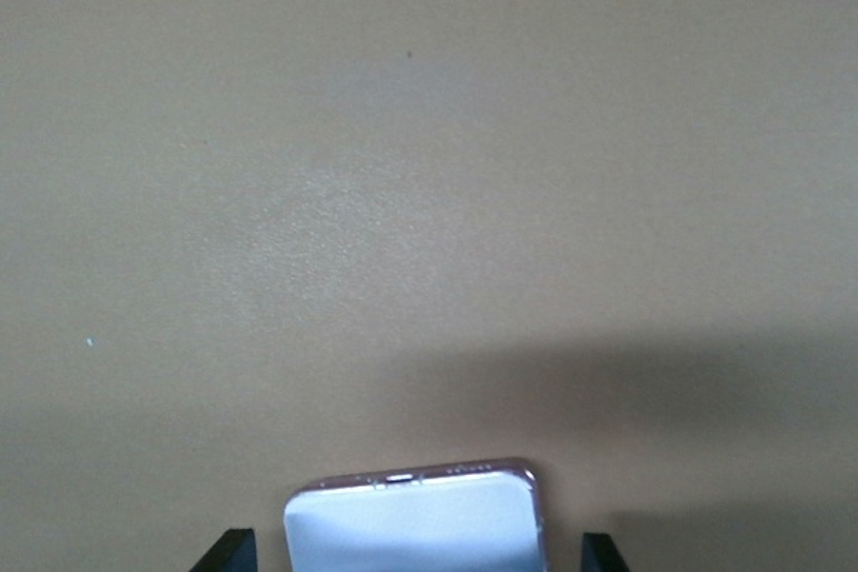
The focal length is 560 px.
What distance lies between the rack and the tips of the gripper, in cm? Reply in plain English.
I can't find the rack in this picture.

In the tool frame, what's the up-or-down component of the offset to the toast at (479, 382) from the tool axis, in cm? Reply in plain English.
I'd need a view that shows the toast, and this one doesn't.

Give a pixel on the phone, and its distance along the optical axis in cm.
(422, 571), 16.1 cm

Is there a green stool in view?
No

